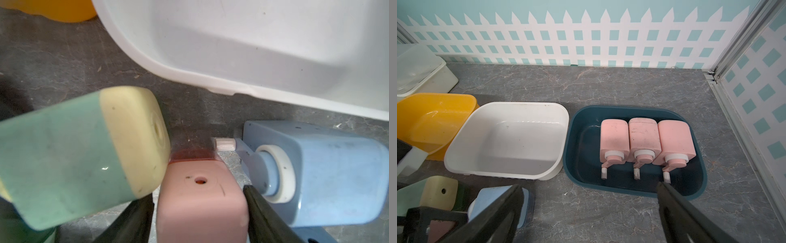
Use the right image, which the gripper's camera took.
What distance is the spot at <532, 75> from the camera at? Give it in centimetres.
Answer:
50.3 cm
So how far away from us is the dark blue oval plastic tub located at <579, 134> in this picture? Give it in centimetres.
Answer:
34.0 cm
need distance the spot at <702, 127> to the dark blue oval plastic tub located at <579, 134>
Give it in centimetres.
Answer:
30.5 cm
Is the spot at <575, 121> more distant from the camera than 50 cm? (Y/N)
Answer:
N
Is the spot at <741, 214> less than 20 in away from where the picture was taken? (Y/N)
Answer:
Y
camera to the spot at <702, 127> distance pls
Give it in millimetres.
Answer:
339 mm
